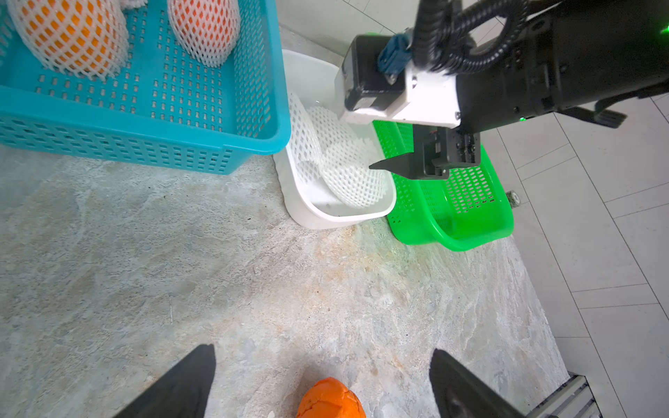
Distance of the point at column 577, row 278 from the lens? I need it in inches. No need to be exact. Around 22 in.
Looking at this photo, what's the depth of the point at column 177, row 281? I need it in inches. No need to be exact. About 9 in.
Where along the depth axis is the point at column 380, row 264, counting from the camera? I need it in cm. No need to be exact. The camera is 36 cm from the point at column 380, row 264.
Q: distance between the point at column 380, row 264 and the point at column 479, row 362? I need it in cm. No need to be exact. Just about 24 cm.
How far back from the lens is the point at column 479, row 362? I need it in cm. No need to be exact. It's 39 cm away.
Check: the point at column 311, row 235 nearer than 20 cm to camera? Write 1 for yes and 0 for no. 0
